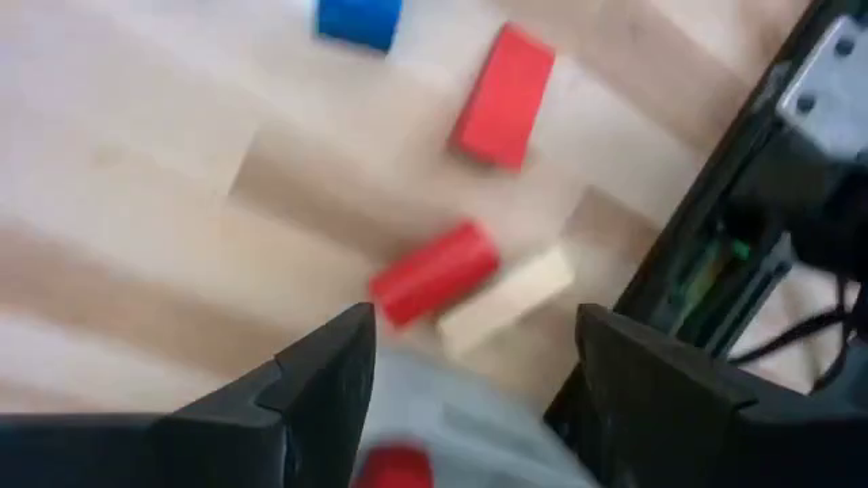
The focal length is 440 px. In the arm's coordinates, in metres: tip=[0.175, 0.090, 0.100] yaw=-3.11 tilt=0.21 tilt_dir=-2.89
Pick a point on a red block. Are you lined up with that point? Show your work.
Red block: pixel (434, 273)
Going straight down, the gripper lands at: (416, 210)
Error right in the picture ≈ 0.005 m
Error up in the picture ≈ -0.024 m
Picture right, in the arm's axes = (cos(yaw), sin(yaw)) = (cos(-3.11), sin(-3.11)) = (-1.000, -0.032)
Picture up, in the arm's axes = (-sin(yaw), cos(yaw)) = (0.032, -1.000)
Move = error right × picture right + error up × picture up = 0.005 × (-1.000, -0.032) + (-0.024) × (0.032, -1.000) = (-0.006, 0.024) m
New position = tip + move = (0.175, 0.090) + (-0.006, 0.024) = (0.169, 0.114) m
Distance to move = √((-0.006)² + 0.024²) = 0.025 m
Lined up (within 0.02 m)? 0.025 ≥ 0.02, so no
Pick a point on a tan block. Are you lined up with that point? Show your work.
Tan block: pixel (505, 301)
Going straight down, the gripper lands at: (416, 210)
Error right in the picture ≈ 0.045 m
Error up in the picture ≈ -0.048 m
Picture right, in the arm's axes = (cos(yaw), sin(yaw)) = (cos(-3.11), sin(-3.11)) = (-1.000, -0.032)
Picture up, in the arm's axes = (-sin(yaw), cos(yaw)) = (0.032, -1.000)
Move = error right × picture right + error up × picture up = 0.045 × (-1.000, -0.032) + (-0.048) × (0.032, -1.000) = (-0.047, 0.047) m
New position = tip + move = (0.175, 0.090) + (-0.047, 0.047) = (0.128, 0.137) m
Distance to move = √((-0.047)² + 0.047²) = 0.066 m
Lined up (within 0.02 m)? 0.066 ≥ 0.02, so no
